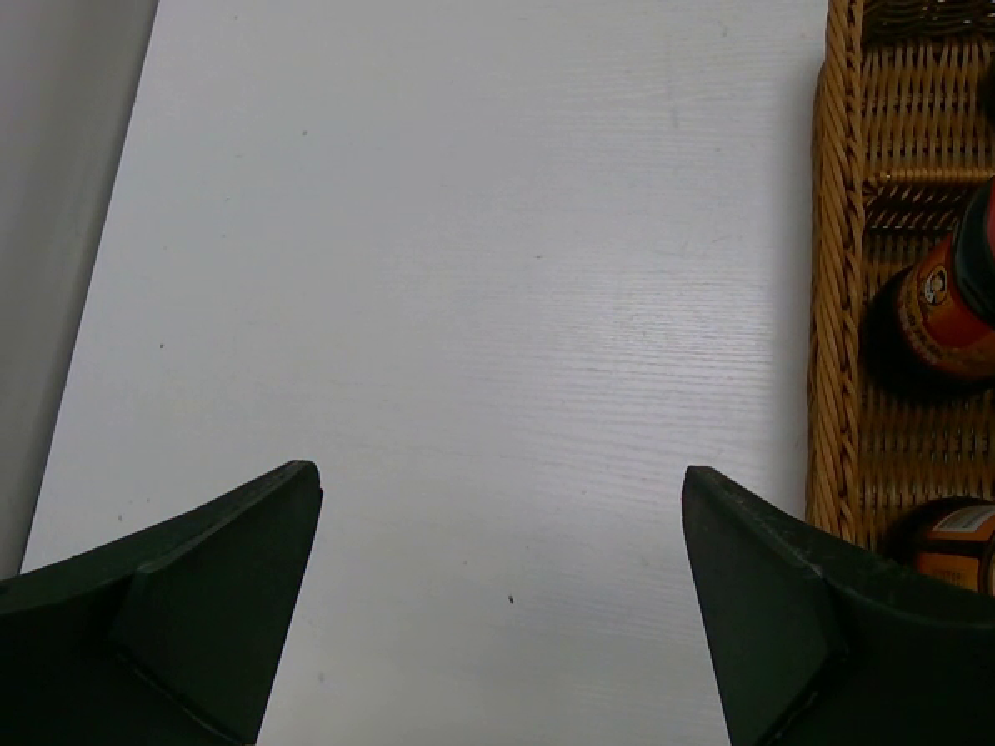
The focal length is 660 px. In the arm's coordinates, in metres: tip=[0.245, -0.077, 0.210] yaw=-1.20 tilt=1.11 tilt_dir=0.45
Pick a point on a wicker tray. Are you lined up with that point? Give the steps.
Wicker tray: at (905, 140)
Going straight down, the gripper lands at: (570, 519)
Gap right in the image ≈ 0.180 m
Gap up in the image ≈ 0.194 m
Image right, in the arm's axes = (cos(yaw), sin(yaw)) = (cos(-1.20), sin(-1.20)) = (0.362, -0.932)
Image up, in the arm's axes = (-sin(yaw), cos(yaw)) = (0.932, 0.362)
Move = gap right × image right + gap up × image up = 0.180 × (0.362, -0.932) + 0.194 × (0.932, 0.362) = (0.246, -0.098) m
New position = tip + move = (0.245, -0.077) + (0.246, -0.098) = (0.491, -0.175) m
Length of the move = √(0.246² + (-0.098)²) = 0.265 m
Lined up (within 0.02 m)? 0.265 ≥ 0.02, so no
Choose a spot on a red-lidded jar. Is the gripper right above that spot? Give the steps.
Red-lidded jar: at (975, 312)
Going straight down, the gripper lands at: (570, 519)
Gap right in the image ≈ 0.149 m
Gap up in the image ≈ 0.064 m
Image right, in the arm's axes = (cos(yaw), sin(yaw)) = (cos(-1.20), sin(-1.20)) = (0.362, -0.932)
Image up, in the arm's axes = (-sin(yaw), cos(yaw)) = (0.932, 0.362)
Move = gap right × image right + gap up × image up = 0.149 × (0.362, -0.932) + 0.064 × (0.932, 0.362) = (0.114, -0.116) m
New position = tip + move = (0.245, -0.077) + (0.114, -0.116) = (0.359, -0.193) m
Length of the move = √(0.114² + (-0.116)²) = 0.163 m
Lined up (within 0.02 m)? 0.163 ≥ 0.02, so no
